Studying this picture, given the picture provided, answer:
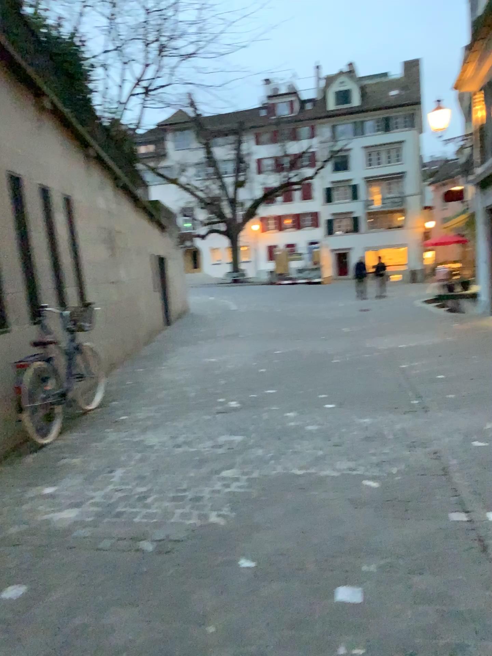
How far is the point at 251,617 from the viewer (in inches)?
85.9

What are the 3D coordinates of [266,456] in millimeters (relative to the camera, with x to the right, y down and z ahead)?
(160, 1003, 4035)

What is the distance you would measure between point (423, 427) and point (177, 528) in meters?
2.45

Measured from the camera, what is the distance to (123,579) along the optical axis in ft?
8.15

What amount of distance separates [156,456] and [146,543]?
132 centimetres

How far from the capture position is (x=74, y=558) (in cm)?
267

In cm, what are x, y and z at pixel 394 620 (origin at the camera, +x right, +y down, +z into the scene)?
(59, 118, 214)

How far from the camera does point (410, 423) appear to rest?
469cm

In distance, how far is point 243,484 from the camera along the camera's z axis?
3.53 metres

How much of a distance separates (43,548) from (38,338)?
7.93ft

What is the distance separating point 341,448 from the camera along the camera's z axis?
415 cm

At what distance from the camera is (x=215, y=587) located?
2.40m

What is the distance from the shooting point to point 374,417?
486 cm

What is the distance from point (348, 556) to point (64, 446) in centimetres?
269

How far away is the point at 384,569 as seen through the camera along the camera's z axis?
2498mm

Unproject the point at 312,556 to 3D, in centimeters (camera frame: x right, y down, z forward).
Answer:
(33, 113, 262)
